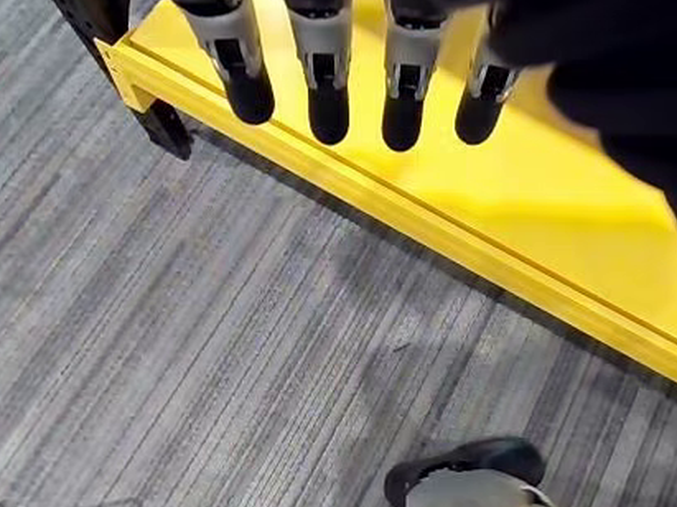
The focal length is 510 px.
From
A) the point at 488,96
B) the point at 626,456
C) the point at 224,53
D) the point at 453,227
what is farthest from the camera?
the point at 626,456

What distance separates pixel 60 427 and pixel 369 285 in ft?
1.39

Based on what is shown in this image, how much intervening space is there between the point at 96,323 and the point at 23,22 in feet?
1.65

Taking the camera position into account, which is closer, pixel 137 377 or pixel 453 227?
pixel 453 227

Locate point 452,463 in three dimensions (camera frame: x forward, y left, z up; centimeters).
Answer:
(60.4, -13.9, -25.7)

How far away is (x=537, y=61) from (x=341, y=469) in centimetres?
61.4

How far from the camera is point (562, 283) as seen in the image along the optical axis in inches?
16.94

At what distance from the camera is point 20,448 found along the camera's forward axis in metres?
0.65

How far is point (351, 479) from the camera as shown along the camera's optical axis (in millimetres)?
609

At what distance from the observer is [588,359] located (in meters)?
0.63

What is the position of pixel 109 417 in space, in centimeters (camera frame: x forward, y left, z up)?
(65.1, 28.5, -20.6)

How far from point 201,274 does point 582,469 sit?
54.3 cm

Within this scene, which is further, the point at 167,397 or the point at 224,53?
the point at 167,397

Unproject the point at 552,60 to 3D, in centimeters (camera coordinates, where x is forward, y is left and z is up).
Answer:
(7.4, -3.1, 2.8)

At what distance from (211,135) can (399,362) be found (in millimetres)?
418

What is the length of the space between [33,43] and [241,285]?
0.51 metres

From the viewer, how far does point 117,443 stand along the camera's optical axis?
640mm

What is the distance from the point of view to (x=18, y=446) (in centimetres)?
64.6

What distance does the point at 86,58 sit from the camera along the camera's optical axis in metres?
0.82

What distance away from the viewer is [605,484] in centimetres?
58.4

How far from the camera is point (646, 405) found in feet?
1.99

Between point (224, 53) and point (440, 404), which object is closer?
point (224, 53)

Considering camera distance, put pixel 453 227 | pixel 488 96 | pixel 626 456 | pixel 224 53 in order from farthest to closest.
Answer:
pixel 626 456
pixel 453 227
pixel 488 96
pixel 224 53
